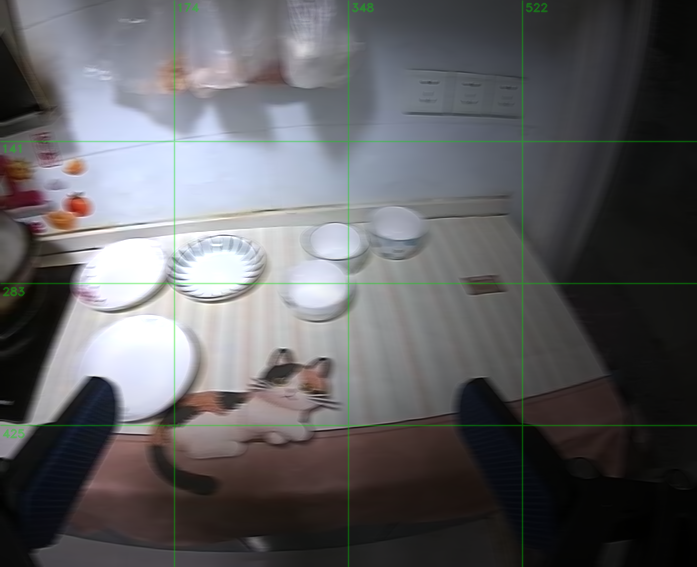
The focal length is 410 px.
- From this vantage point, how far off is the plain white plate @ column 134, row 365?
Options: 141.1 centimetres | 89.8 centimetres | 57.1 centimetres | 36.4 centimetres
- 57.1 centimetres
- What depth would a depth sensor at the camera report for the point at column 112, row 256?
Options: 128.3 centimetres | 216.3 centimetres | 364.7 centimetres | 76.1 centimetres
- 76.1 centimetres
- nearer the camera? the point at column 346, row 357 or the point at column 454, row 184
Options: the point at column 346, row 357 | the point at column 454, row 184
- the point at column 346, row 357
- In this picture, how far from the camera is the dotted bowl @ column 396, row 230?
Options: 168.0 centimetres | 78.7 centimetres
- 78.7 centimetres
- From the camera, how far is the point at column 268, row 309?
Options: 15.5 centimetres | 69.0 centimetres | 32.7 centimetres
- 69.0 centimetres
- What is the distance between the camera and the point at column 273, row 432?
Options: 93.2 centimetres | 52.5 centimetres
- 52.5 centimetres
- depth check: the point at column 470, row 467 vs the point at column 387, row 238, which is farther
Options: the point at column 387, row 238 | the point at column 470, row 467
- the point at column 387, row 238
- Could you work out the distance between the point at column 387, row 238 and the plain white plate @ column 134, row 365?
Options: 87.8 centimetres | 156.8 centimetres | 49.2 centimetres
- 49.2 centimetres
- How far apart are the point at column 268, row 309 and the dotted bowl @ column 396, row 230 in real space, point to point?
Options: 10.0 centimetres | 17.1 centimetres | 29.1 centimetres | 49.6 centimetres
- 29.1 centimetres
